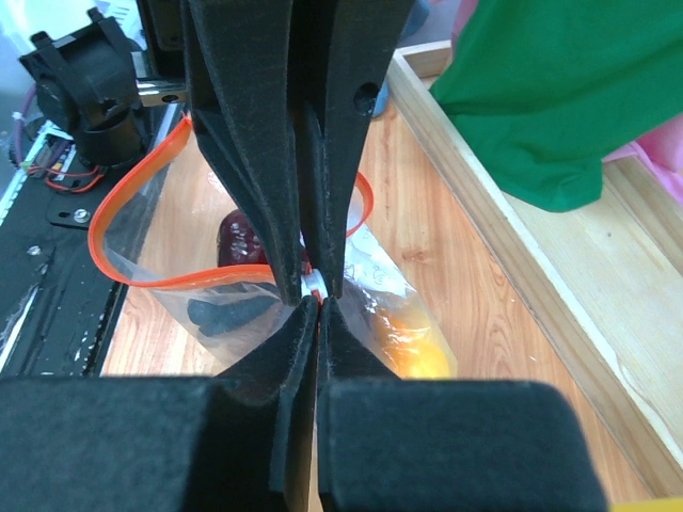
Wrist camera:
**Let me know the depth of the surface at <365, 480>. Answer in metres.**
~0.029 metres.

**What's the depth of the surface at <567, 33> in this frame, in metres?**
~0.385 metres.

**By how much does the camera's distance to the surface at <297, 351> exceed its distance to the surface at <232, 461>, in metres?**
~0.053 metres.

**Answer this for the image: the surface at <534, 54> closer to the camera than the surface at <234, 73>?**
No.

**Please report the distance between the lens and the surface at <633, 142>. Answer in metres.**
~0.524 metres.

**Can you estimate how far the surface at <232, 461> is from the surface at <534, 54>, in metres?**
~0.476 metres.

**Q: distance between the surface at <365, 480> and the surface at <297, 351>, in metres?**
~0.066 metres.

